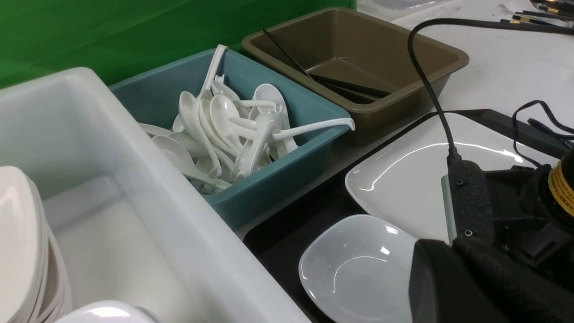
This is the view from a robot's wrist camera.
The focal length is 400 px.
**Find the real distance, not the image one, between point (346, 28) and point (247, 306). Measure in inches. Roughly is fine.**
25 in

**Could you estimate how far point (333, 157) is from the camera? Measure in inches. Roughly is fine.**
23 in

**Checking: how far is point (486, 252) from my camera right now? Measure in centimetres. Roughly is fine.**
10 cm

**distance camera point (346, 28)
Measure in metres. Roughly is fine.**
0.78 m

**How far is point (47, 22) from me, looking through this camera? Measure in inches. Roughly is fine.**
19 in

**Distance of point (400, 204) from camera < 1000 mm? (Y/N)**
Y

